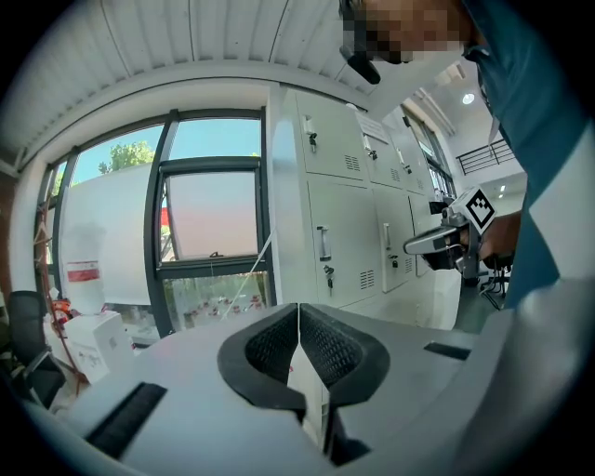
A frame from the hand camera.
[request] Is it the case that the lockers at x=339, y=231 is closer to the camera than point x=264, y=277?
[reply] yes
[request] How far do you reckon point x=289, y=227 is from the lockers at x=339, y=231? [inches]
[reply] 7.8
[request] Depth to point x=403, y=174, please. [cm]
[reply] 65.3
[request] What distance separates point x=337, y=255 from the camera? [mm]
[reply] 453
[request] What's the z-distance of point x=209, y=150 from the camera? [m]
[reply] 1.069
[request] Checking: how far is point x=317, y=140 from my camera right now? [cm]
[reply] 47.3
